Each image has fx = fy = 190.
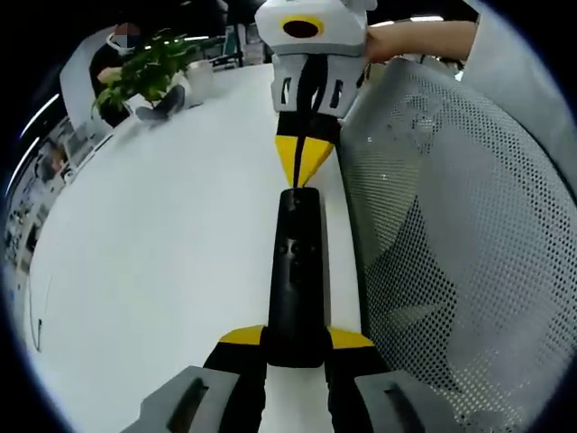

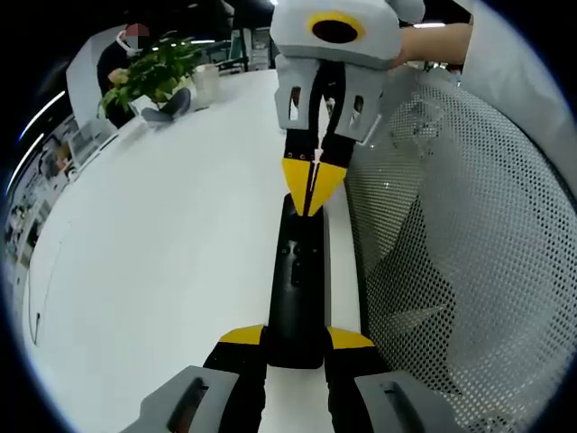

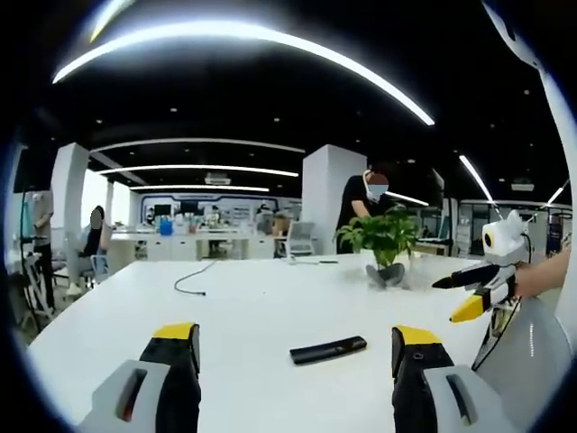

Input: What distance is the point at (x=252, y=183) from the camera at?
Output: 4.738 meters
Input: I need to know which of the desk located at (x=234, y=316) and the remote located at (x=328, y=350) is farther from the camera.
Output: the desk
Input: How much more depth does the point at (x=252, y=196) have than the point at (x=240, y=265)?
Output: 3.790 meters
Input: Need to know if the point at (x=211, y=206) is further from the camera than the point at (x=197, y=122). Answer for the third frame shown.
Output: yes
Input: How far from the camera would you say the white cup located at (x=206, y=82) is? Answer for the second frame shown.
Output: 0.374 meters
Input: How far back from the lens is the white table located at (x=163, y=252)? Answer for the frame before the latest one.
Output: 0.162 meters
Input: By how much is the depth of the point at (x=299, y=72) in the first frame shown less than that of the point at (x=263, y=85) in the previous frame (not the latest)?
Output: 0.468 meters
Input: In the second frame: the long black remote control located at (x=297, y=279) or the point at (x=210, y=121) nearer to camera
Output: the long black remote control located at (x=297, y=279)
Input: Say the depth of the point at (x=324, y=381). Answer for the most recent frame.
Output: 0.230 meters
